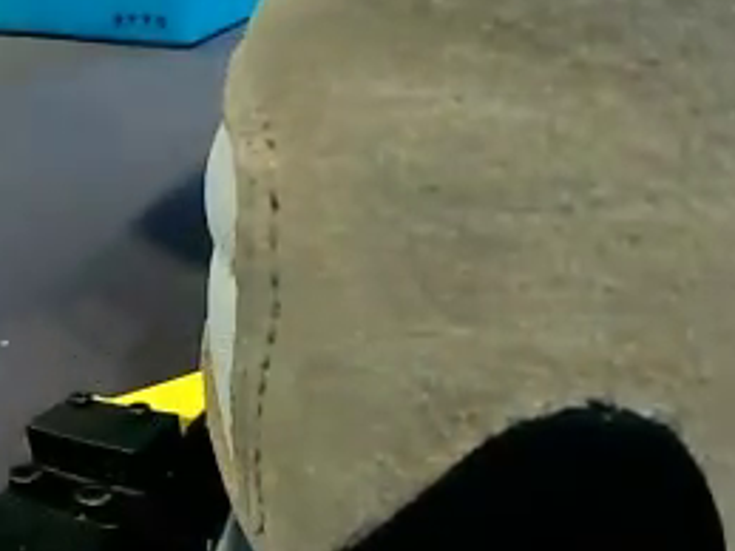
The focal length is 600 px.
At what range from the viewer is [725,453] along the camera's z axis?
0.053m

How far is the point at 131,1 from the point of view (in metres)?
0.386

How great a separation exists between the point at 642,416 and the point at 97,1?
46.5 centimetres

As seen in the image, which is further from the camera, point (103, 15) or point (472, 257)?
point (103, 15)

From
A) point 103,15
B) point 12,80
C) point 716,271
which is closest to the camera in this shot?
point 716,271

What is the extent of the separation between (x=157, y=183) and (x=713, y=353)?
219 millimetres

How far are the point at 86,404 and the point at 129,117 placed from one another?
24.0 centimetres

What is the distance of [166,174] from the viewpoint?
0.778 feet

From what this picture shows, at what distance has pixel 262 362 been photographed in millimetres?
57

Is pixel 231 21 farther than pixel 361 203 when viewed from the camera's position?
Yes

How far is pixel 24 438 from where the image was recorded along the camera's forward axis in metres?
0.124

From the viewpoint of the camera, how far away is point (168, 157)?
9.83 inches

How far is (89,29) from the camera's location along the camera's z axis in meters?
0.406

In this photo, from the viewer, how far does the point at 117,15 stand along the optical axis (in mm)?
395

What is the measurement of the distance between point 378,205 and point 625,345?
0.025 meters

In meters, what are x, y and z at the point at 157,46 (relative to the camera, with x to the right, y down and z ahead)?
(-0.161, -0.158, 0.403)

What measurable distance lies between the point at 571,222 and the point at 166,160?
230 mm

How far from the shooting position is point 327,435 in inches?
2.23

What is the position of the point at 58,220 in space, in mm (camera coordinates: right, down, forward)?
(-116, -14, 202)

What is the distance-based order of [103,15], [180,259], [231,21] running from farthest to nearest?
[231,21] > [103,15] > [180,259]

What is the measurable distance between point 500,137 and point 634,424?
2.9cm

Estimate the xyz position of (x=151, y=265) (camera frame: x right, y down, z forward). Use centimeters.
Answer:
(-6.9, -0.1, 18.5)

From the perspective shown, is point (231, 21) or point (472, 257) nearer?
point (472, 257)
